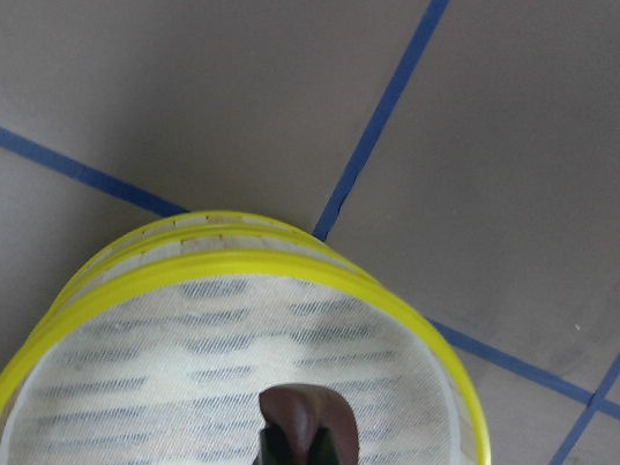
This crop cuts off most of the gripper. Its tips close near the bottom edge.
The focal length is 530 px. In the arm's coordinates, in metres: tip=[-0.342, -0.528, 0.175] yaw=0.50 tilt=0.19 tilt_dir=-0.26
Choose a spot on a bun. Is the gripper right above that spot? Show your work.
Bun: pixel (311, 424)
Spot straight below the gripper: (254, 351)
Error right in the picture ≈ 0.002 m
Error up in the picture ≈ 0.017 m, after correcting for the viewing angle (in raw pixels, the point is below the landing spot)
Picture right, in the arm's axes = (cos(yaw), sin(yaw)) = (cos(0.50), sin(0.50)) = (0.878, 0.479)
Picture up, in the arm's axes = (-sin(yaw), cos(yaw)) = (-0.479, 0.878)
Move = error right × picture right + error up × picture up = 0.002 × (0.878, 0.479) + 0.017 × (-0.479, 0.878) = (-0.006, 0.016) m
New position = tip + move = (-0.342, -0.528) + (-0.006, 0.016) = (-0.348, -0.512) m
Distance to move = √((-0.006)² + 0.016²) = 0.017 m
Lined up (within 0.02 m)? 0.017 < 0.02, so yes
